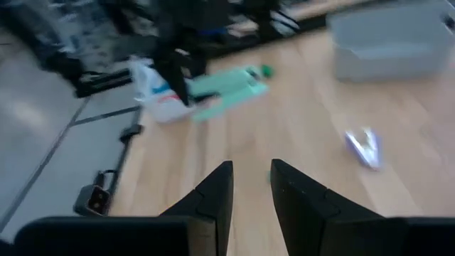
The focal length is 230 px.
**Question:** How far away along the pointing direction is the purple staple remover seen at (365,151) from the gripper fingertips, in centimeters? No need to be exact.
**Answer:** 20cm.

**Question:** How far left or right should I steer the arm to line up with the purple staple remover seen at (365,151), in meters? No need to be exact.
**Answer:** Right: 0.19m.

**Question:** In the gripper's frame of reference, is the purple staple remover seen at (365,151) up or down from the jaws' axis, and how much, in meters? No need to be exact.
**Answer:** Down: 0.09m.

